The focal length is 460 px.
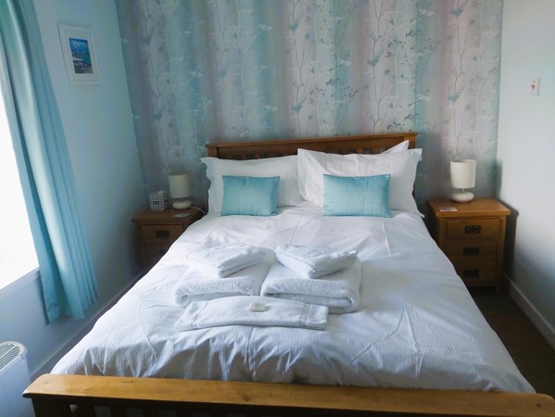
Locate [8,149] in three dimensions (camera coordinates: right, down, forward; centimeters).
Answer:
(-137, -30, 235)

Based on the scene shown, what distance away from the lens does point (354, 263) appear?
1.98 m

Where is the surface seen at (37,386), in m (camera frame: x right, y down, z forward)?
(-0.77, 0.57, 1.49)

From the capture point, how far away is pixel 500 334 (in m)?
2.60

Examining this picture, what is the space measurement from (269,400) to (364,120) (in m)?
2.35

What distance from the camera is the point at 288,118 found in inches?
132

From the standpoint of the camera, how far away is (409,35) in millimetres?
3105

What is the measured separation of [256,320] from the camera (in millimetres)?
1576

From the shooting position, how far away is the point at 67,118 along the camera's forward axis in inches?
106

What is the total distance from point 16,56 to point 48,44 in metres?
0.42

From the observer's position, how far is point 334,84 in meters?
3.24

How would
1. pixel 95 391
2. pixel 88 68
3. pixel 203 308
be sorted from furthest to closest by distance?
pixel 88 68
pixel 203 308
pixel 95 391

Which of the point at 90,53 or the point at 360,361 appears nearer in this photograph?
the point at 360,361

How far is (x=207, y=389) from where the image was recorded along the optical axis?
1.42m

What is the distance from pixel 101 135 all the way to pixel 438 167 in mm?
2344

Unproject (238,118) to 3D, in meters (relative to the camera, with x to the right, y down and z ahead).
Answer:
(-0.29, -0.66, 3.39)

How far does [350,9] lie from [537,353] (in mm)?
2367

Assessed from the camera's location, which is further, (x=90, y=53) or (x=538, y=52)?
(x=90, y=53)

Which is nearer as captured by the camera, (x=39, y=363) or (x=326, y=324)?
(x=326, y=324)

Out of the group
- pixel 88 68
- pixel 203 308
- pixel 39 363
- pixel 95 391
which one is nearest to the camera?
pixel 95 391

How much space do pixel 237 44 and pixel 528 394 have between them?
2.75 m

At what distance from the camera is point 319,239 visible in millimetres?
2471

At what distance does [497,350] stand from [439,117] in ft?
6.79
